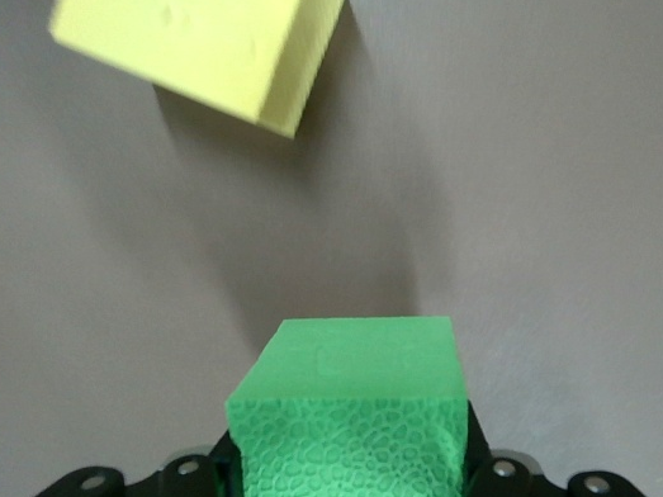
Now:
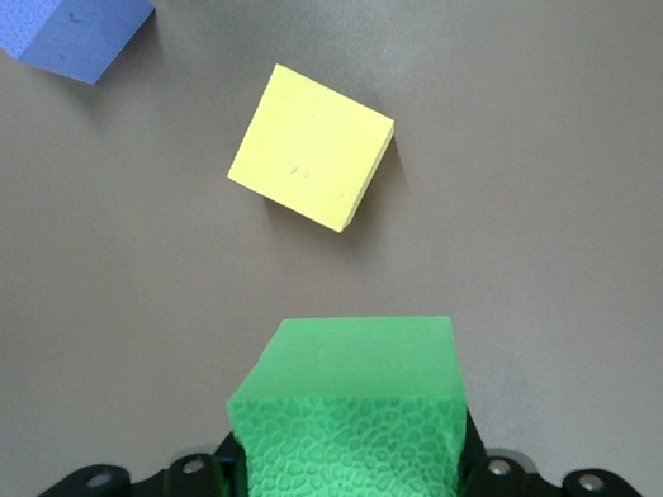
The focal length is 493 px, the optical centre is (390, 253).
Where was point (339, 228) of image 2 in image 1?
[253, 113]
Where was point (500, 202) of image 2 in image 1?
[516, 83]
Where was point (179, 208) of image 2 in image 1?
[35, 132]
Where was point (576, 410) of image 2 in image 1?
[646, 387]
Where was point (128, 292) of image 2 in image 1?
out of view
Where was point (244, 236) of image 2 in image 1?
[137, 167]
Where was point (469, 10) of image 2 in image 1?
out of view
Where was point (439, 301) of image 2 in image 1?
[436, 242]
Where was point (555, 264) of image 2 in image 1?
[606, 173]
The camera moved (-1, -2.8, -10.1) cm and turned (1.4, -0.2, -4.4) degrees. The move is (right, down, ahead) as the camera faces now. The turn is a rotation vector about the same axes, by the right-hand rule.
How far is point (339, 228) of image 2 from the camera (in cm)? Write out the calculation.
Match in image 1: (253, 113)
Lens distortion: small
With the camera's turn undone = (253, 113) rotated by (-1.4, 0.2, 4.4) degrees = (266, 116)
Shift in y = 116 - 228 = -112 px
Pixels from centre = 116 - 253 = -137 px
Depth = (focal length * move down - pixels from centre * move ahead) / shift = (493 * (-2.8) - (-137) * (-10.1)) / (-112) = (-1380.4 - 1383.7) / (-112) = -2764.1 / (-112) = 24.7 cm
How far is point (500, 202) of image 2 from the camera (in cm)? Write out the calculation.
Match in image 1: (516, 83)
Lens distortion: small
With the camera's turn undone = (516, 83) rotated by (-1.4, 0.2, 4.4) degrees = (529, 106)
Shift in y = 106 - 202 = -96 px
Pixels from centre = 106 - 253 = -147 px
Depth = (focal length * move down - pixels from centre * move ahead) / shift = (493 * (-2.8) - (-147) * (-10.1)) / (-96) = (-1380.4 - 1484.7) / (-96) = -2865.1 / (-96) = 29.8 cm
